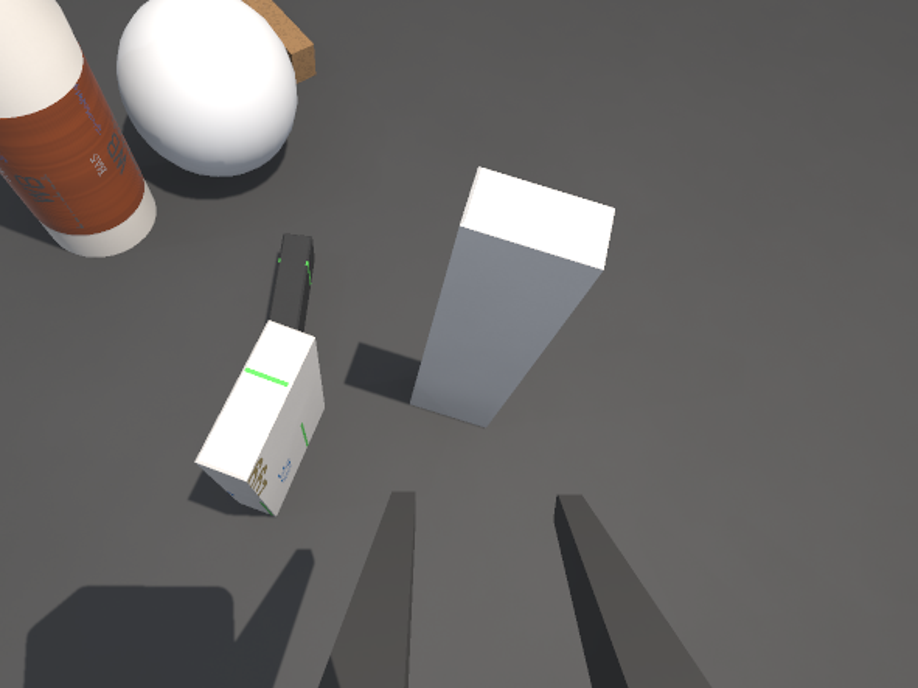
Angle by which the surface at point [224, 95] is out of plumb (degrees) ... 38
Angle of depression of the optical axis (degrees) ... 63
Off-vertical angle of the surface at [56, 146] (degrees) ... 0
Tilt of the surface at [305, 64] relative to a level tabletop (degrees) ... 90
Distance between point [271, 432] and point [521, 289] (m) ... 0.074
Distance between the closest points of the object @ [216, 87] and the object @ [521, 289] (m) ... 0.101
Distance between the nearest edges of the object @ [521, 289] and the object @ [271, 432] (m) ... 0.032
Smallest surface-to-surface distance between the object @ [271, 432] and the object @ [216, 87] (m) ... 0.089
